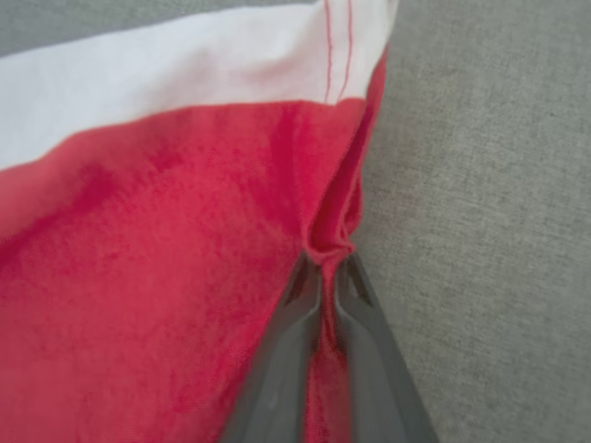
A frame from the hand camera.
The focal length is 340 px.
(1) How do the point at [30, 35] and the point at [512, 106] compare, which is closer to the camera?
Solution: The point at [512, 106].
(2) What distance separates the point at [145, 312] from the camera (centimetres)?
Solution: Roughly 10.5 cm.
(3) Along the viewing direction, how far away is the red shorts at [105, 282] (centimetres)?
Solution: Roughly 10.9 cm.
